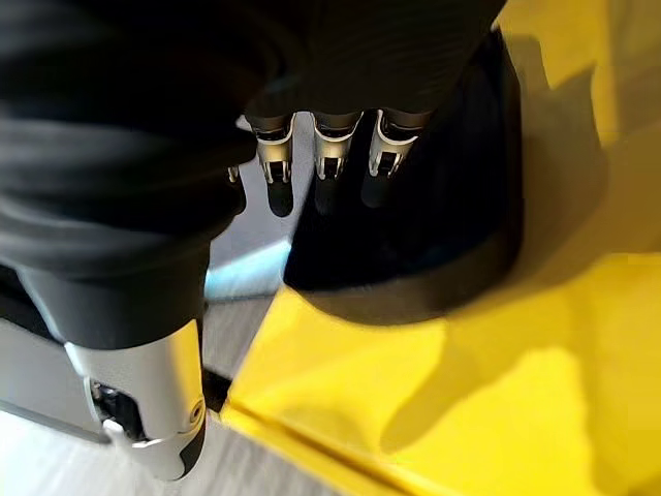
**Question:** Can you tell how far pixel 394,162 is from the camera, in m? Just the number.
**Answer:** 0.141

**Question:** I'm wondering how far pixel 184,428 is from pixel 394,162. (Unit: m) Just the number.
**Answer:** 0.123

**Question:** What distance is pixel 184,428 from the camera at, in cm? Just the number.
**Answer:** 8.3

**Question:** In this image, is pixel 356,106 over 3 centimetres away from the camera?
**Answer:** Yes

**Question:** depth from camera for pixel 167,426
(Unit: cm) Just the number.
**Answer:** 8.0

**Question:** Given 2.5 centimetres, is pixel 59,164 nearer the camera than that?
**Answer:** No

